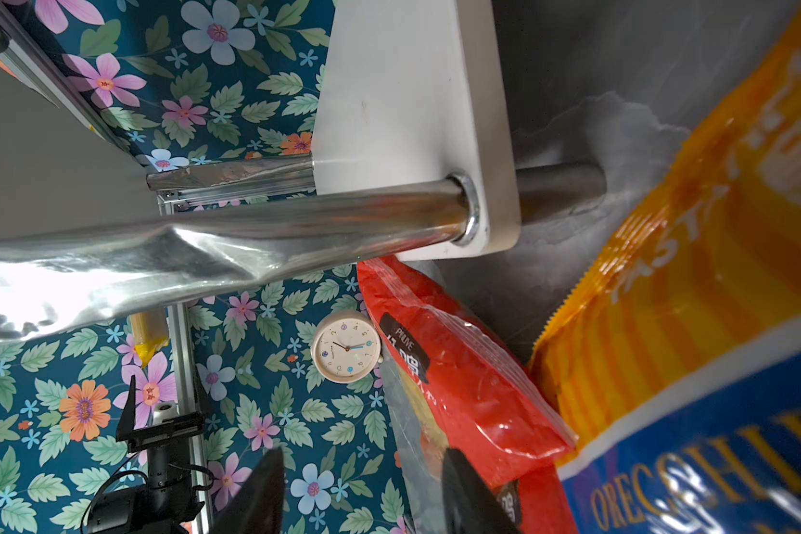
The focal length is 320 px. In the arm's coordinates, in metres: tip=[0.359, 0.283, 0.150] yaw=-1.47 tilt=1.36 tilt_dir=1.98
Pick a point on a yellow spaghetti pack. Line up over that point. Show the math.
Yellow spaghetti pack: at (667, 359)
Going straight down, the gripper lands at: (606, 397)
Error right in the image: about 0.004 m
Error up in the image: about 0.027 m
Image right, in the arm's axes = (cos(yaw), sin(yaw)) = (cos(-1.47), sin(-1.47)) = (0.101, -0.995)
Image up, in the arm's axes = (-sin(yaw), cos(yaw)) = (0.995, 0.101)
Move = error right * image right + error up * image up = 0.004 * (0.101, -0.995) + 0.027 * (0.995, 0.101) = (0.027, -0.001) m
New position = tip + move = (0.359, 0.283) + (0.027, -0.001) = (0.386, 0.282) m
Distance to move = sqrt(0.027^2 + (-0.001)^2) = 0.027 m
Lined up to begin with (within 0.02 m)? 0.027 >= 0.02, so no
